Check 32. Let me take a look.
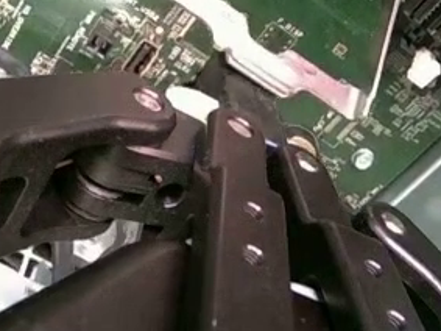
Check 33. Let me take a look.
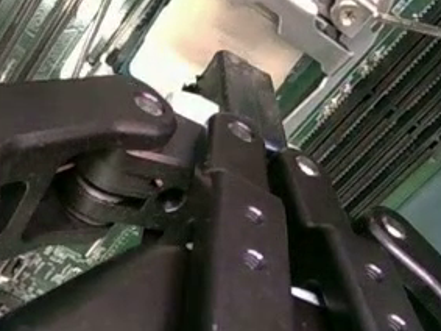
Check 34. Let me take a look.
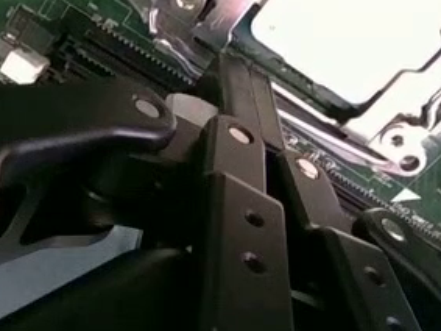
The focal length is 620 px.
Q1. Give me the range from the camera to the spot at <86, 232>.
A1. 107 mm

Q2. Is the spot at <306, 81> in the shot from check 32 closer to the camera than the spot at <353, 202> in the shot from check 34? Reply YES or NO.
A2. YES

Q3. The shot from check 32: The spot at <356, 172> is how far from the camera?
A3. 231 mm

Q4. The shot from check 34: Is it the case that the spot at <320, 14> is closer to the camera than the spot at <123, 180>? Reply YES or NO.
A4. NO

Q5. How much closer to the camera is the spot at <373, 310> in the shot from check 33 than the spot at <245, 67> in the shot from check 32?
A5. 62 mm

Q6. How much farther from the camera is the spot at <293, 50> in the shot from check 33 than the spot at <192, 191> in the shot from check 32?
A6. 80 mm

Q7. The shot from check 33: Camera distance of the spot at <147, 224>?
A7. 113 mm

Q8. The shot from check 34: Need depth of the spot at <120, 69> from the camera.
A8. 161 mm

